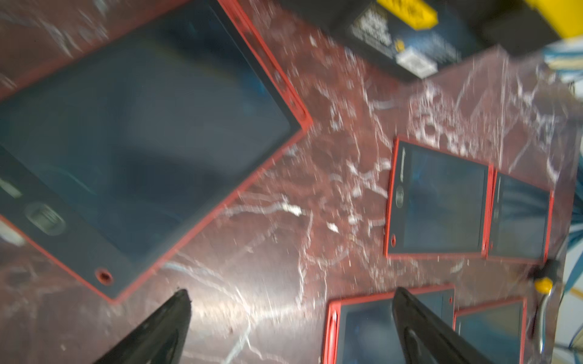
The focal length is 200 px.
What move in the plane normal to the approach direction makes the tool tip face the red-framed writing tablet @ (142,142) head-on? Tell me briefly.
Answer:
Move 11 centimeters to the left and 4 centimeters up.
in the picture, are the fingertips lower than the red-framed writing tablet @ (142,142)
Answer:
Yes.
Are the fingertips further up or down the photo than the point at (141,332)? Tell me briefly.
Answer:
In the photo, the fingertips appear further up.
